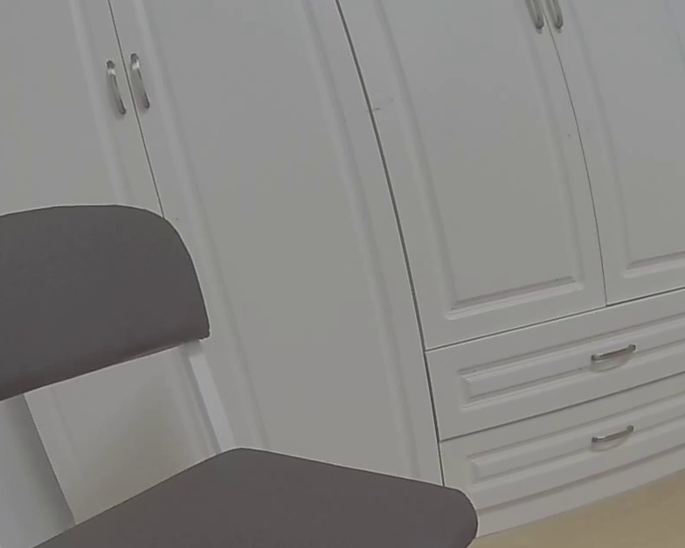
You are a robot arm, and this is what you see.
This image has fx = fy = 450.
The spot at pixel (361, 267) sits 82.3 cm from the camera.
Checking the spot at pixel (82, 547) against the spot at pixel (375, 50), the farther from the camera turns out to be the spot at pixel (375, 50).
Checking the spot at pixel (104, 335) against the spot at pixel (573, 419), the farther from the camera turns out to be the spot at pixel (573, 419).
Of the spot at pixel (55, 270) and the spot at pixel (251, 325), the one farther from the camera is the spot at pixel (251, 325).
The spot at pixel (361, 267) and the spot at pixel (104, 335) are 46.7 cm apart.
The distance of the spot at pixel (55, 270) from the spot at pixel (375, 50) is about 65.7 cm.
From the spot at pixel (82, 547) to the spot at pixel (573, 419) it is 92.1 cm.
